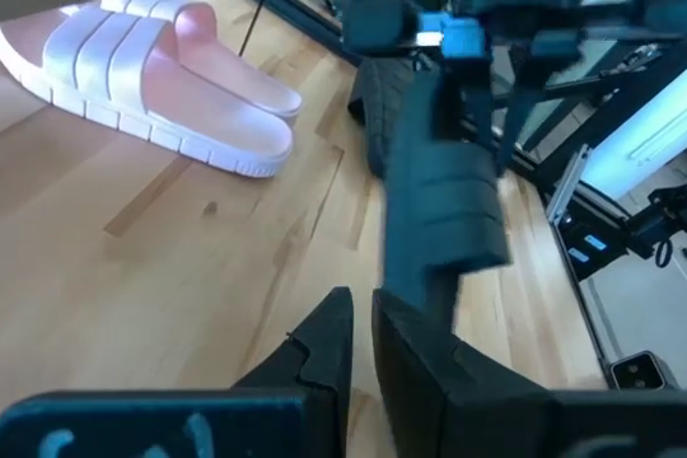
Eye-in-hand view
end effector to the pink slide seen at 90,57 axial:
23.3 centimetres
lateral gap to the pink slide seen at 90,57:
18.6 centimetres left
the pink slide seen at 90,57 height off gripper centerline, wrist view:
7.4 centimetres up
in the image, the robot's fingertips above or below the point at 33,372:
above
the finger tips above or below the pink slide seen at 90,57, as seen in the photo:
below
